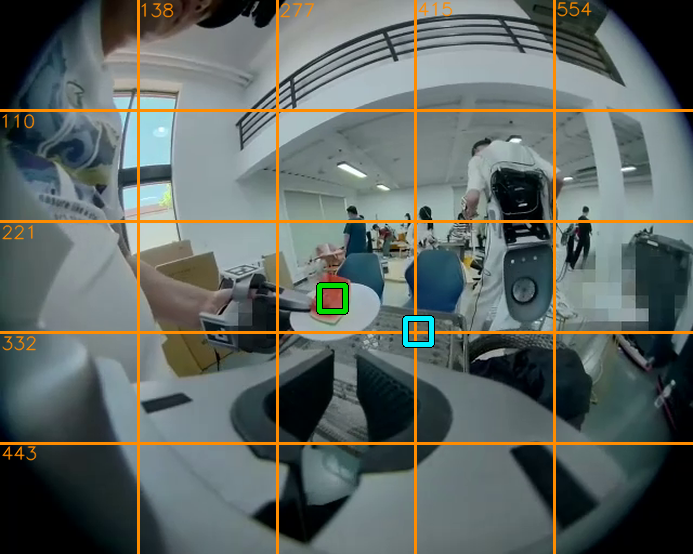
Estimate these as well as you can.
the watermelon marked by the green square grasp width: 5.6 cm
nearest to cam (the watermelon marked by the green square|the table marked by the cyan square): the watermelon
